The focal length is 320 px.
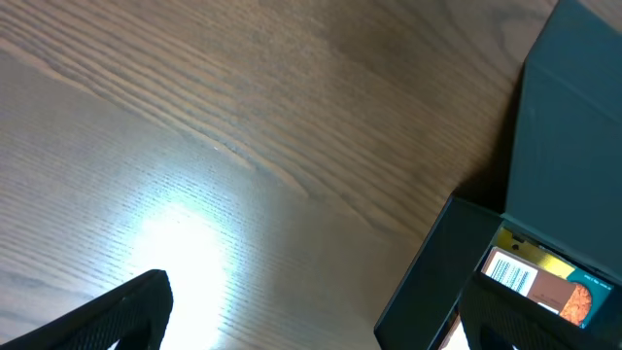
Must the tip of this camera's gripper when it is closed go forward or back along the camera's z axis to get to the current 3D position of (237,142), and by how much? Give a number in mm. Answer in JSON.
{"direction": "forward", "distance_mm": 216}

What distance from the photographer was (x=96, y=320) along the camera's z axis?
6.5 cm

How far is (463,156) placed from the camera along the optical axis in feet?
1.125

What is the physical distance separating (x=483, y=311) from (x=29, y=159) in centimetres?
37.5

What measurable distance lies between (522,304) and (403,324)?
288 mm

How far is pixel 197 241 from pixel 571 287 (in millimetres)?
351

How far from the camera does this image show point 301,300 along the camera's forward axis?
1.145ft

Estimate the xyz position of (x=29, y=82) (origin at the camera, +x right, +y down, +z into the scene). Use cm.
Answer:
(-25.4, -8.4, 27.9)

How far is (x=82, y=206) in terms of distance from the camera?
0.994 ft

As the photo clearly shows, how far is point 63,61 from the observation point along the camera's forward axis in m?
0.280

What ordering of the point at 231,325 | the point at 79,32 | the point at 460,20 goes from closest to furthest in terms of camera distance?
the point at 79,32 → the point at 460,20 → the point at 231,325

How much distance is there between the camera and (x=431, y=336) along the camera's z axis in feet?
0.938

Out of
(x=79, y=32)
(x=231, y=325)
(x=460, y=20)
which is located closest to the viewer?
(x=79, y=32)

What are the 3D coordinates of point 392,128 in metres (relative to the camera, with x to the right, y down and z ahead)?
(0.081, -0.049, 0.328)

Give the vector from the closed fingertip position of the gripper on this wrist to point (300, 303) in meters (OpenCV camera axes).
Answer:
(-0.013, 0.108, 0.254)

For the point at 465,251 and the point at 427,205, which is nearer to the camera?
the point at 465,251

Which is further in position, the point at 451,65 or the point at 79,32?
the point at 451,65

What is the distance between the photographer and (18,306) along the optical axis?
0.312 metres

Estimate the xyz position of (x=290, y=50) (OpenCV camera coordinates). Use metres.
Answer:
(-0.023, -0.120, 0.302)

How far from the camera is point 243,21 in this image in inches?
11.52

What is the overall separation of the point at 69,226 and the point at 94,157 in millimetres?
74

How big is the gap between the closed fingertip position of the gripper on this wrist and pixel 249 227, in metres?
0.242

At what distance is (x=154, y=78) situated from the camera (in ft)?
0.956

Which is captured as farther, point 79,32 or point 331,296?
point 331,296

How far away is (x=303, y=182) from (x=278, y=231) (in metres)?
0.059

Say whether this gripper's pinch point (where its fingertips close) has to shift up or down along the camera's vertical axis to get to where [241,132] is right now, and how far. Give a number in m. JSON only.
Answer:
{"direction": "up", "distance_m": 0.076}

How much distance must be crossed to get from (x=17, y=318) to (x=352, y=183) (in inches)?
14.30
